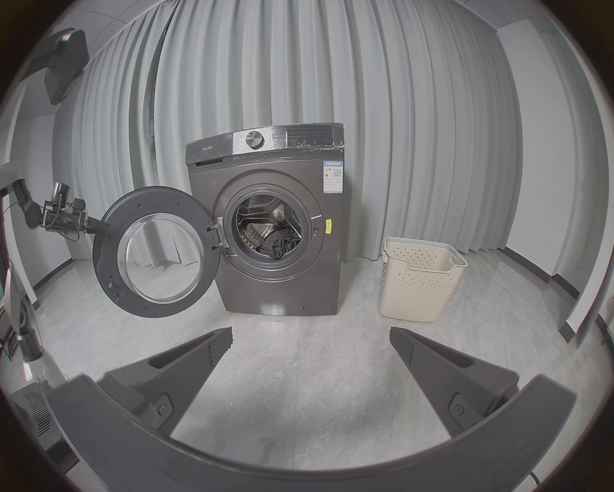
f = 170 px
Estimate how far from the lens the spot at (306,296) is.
~747 millimeters.
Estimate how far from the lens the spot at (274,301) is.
~771 millimeters.
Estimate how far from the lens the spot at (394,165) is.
~1030 millimeters.
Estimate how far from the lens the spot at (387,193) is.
~1105 millimeters.
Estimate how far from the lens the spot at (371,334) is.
~692 millimeters.
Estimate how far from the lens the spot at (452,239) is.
~1233 millimeters.
